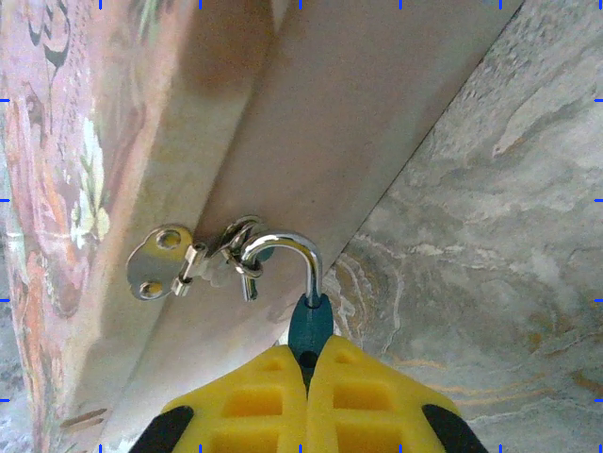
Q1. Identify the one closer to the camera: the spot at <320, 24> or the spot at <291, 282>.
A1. spot at <320, 24>

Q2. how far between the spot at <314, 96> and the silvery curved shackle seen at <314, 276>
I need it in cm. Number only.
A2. 4.5

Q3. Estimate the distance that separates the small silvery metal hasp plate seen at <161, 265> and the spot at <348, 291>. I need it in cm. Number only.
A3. 8.0

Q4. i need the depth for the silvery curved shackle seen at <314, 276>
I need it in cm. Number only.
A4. 9.7

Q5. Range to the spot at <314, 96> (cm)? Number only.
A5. 7.5

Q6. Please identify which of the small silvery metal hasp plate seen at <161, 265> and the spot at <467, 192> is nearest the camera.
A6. small silvery metal hasp plate seen at <161, 265>

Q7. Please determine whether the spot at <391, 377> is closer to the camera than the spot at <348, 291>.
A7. Yep

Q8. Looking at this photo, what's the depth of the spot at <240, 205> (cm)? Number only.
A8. 8.4

